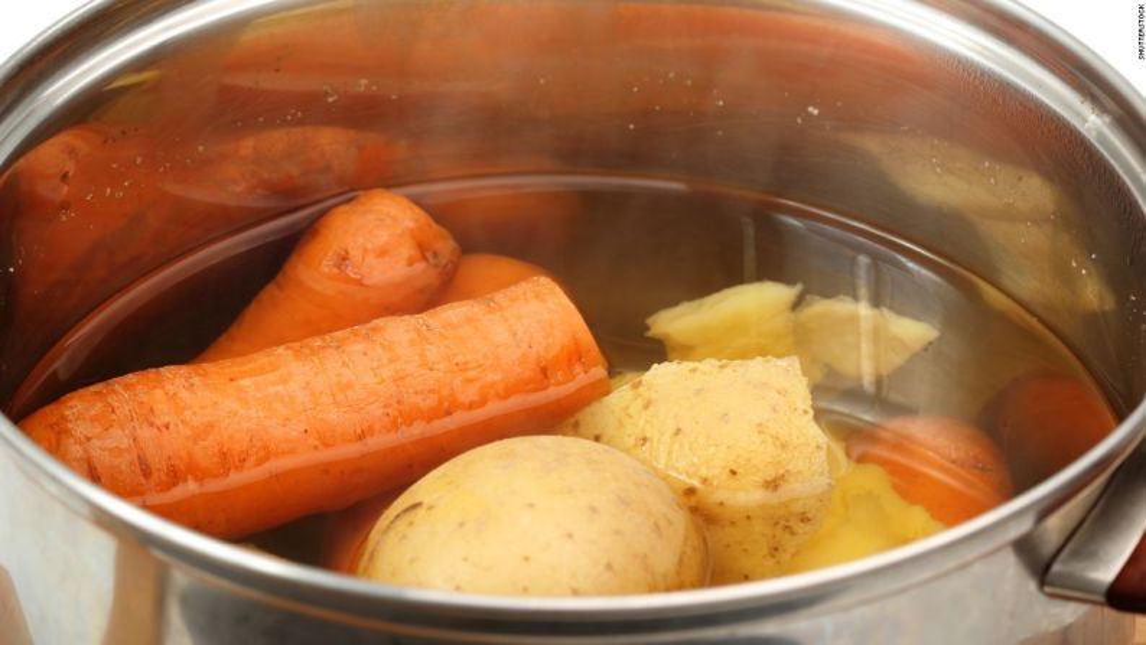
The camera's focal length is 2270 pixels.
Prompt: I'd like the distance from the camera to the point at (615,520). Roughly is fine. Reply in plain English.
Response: The camera is 39 cm from the point at (615,520).

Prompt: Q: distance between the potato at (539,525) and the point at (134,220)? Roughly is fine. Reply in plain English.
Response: Looks like 17 cm.

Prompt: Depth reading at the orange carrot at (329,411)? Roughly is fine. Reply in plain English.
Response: Looks like 46 cm.

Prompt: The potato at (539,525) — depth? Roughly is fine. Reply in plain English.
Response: It's about 38 cm away.

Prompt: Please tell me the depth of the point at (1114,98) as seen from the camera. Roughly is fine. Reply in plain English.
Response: About 45 cm from the camera.

